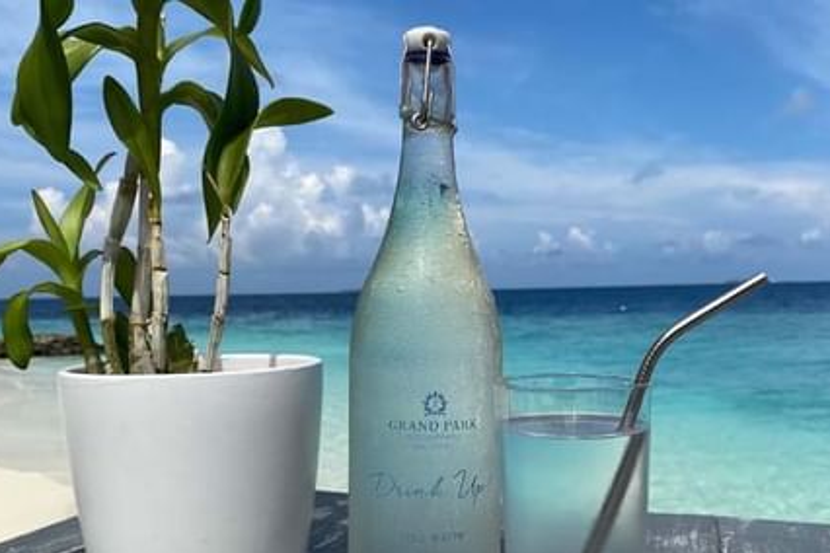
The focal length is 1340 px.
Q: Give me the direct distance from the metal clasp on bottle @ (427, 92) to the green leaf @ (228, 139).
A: 12 cm
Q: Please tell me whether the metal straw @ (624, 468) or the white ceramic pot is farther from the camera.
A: The white ceramic pot
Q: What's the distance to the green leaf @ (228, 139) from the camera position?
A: 74 cm
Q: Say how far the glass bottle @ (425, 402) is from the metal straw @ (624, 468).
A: 12 cm
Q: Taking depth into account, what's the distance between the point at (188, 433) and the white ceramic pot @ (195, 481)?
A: 3 cm
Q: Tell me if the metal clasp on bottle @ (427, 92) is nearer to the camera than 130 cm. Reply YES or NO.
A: YES
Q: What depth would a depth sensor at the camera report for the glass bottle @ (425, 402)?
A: 67 cm
